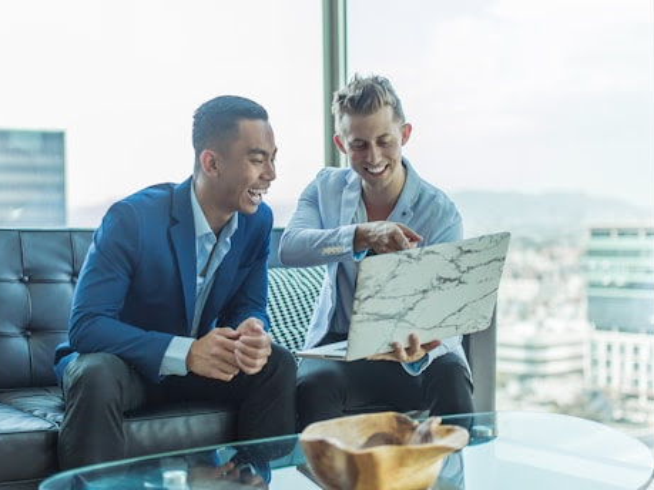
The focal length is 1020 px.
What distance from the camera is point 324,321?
101 inches

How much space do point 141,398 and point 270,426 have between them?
11.3 inches

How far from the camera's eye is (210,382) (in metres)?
2.30

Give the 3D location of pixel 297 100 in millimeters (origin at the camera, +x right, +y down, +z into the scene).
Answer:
(-119, -573, 4035)

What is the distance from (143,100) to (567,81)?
1508 mm

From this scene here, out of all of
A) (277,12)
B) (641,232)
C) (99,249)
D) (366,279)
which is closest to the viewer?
(366,279)

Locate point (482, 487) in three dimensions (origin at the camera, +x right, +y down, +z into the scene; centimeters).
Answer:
(23, 37, 155)

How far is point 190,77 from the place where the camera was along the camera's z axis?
12.5ft

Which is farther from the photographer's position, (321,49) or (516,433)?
(321,49)

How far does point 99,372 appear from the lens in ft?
6.73

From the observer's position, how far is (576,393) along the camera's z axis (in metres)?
3.23

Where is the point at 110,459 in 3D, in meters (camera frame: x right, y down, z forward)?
(-0.44, 0.43, 2.04)

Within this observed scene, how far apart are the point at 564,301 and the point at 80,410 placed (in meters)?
1.72

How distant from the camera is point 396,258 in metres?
1.83

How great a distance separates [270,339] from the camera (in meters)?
2.12

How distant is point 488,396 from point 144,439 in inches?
33.7

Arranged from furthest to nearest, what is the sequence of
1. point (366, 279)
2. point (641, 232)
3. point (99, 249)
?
point (641, 232), point (99, 249), point (366, 279)

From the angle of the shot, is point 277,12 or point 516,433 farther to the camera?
point 277,12

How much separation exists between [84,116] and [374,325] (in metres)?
2.04

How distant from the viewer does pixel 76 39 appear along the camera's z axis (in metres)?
3.55

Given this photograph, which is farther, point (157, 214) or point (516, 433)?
point (157, 214)

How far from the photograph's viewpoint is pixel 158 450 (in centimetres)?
217

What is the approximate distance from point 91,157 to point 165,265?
1425 millimetres
